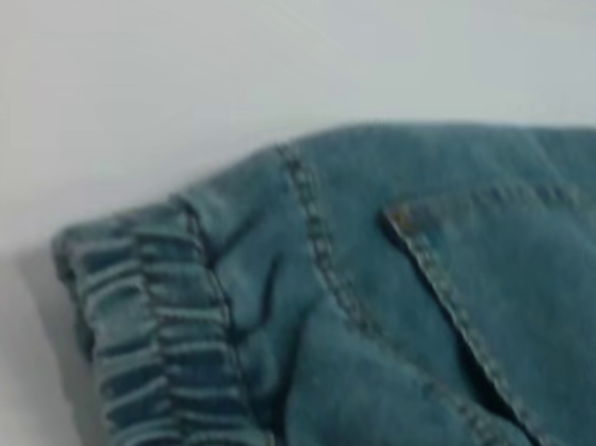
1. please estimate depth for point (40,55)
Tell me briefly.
38.9 cm.
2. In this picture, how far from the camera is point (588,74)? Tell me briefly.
58.0 cm or so.
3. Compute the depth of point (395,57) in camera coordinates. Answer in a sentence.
The depth is 49.7 cm.
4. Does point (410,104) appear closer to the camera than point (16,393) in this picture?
Nope
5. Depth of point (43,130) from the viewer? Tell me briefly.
About 36.8 cm from the camera.
